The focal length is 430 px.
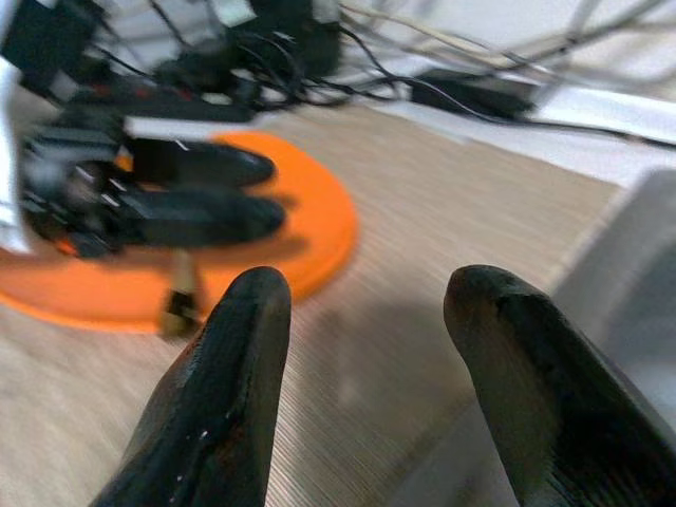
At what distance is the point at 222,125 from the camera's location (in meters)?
0.45

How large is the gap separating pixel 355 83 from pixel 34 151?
437mm

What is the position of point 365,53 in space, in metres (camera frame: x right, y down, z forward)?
(0.036, -0.254, 0.551)

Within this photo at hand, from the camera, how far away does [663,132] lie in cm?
39.3

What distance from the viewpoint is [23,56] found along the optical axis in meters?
0.14

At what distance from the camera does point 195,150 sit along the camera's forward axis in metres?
0.21

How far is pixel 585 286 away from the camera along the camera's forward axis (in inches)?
9.36

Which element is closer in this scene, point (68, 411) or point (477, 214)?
point (68, 411)

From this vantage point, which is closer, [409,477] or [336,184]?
[409,477]

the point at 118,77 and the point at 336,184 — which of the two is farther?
the point at 118,77

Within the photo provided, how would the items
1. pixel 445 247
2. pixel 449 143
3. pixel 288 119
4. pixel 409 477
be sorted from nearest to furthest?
pixel 409 477
pixel 445 247
pixel 449 143
pixel 288 119

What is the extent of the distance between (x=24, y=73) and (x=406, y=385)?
0.18 meters

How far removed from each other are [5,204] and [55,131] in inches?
1.26

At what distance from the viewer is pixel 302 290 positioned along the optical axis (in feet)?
0.74

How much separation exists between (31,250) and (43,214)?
17 mm

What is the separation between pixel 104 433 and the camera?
0.17m

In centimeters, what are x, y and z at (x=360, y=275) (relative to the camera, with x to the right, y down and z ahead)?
(1.3, 1.6, 24.3)

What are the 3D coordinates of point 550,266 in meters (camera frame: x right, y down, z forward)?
(0.127, 0.012, 0.253)

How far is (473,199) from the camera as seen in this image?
1.039ft

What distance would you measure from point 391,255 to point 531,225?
107mm

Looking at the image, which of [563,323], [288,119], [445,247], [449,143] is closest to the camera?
[563,323]

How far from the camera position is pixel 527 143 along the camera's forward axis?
405 millimetres

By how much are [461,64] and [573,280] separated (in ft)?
1.12
